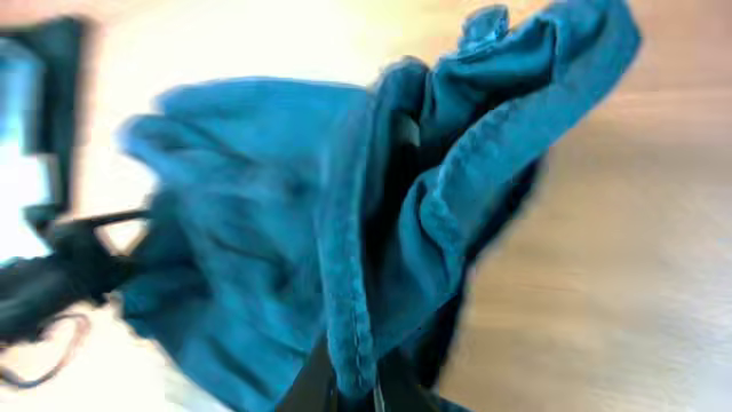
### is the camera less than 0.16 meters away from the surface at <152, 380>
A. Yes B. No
B.

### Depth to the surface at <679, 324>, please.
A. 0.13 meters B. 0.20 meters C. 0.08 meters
B.

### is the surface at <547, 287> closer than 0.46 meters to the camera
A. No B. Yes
B.

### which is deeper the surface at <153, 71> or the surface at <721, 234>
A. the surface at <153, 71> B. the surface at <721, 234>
A.

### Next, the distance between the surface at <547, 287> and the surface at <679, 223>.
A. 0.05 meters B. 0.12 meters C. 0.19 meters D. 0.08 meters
D.

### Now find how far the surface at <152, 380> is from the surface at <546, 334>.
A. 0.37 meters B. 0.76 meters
A.

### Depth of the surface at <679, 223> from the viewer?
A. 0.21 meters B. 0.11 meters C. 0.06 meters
A.

